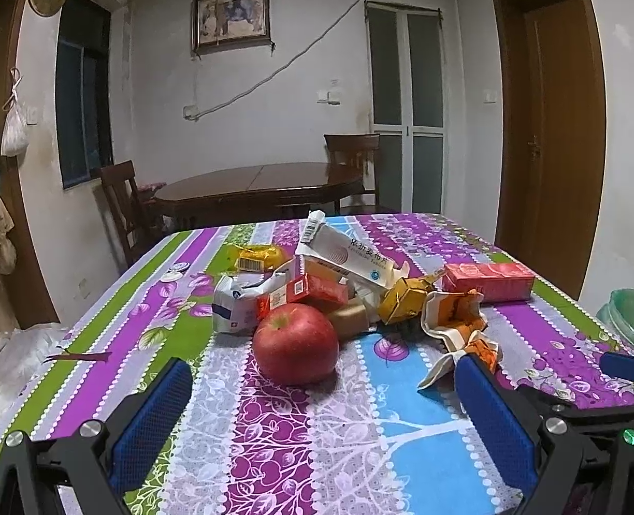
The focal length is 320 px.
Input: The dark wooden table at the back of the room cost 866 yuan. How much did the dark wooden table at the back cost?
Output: 866 yuan.
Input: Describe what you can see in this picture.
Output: Your gripper's two fingers face a table with a colourful patterned cloth, where an apple sits in front of a pile of boxes and crumpled packaging, with a dark wooden table, chairs and doors in the room behind.
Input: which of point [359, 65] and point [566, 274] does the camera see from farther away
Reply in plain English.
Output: Ranking point [359, 65] and point [566, 274] by depth, the farther comes out as point [359, 65].
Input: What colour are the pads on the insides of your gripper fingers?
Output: The pads on my gripper fingers are blue.
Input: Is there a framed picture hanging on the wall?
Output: Yes, there is.
